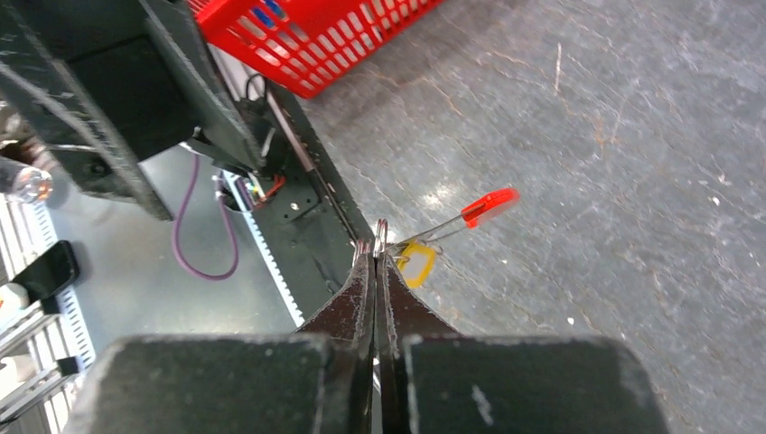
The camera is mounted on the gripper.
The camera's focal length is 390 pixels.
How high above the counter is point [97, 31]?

It's 38.6 cm up.

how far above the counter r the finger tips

The drop is 35.4 cm.

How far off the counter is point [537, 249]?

Its height is 0.0 cm.

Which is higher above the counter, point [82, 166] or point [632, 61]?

It's point [82, 166].

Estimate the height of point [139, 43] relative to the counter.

It's 37.2 cm up.

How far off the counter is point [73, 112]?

Its height is 40.5 cm.

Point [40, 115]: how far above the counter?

Its height is 39.1 cm.

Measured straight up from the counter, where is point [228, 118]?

It's 37.7 cm up.

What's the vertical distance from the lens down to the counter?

It's 49.9 cm up.

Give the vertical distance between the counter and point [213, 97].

Its height is 37.9 cm.

